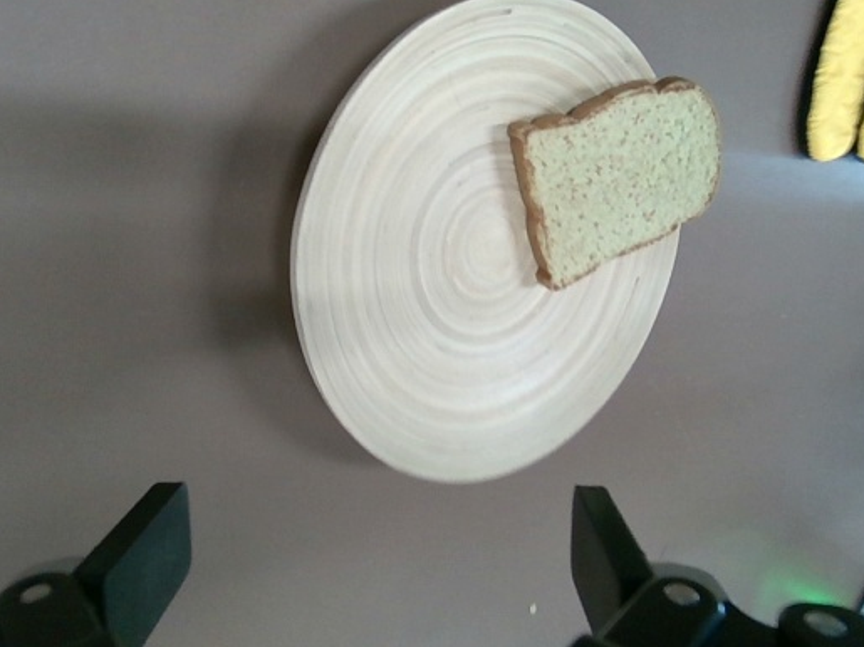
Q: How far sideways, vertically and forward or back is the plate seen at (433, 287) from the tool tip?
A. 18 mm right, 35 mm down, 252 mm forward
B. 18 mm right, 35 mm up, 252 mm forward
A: B
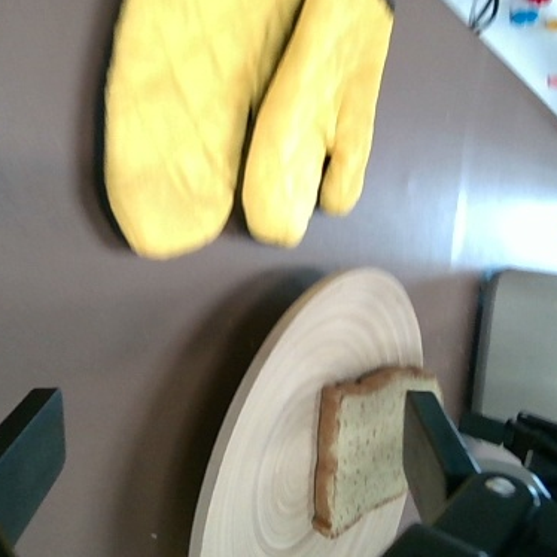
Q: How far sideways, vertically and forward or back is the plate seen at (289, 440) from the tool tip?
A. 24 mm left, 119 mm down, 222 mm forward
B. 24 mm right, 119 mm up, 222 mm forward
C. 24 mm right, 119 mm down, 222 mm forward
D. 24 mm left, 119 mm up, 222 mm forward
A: C
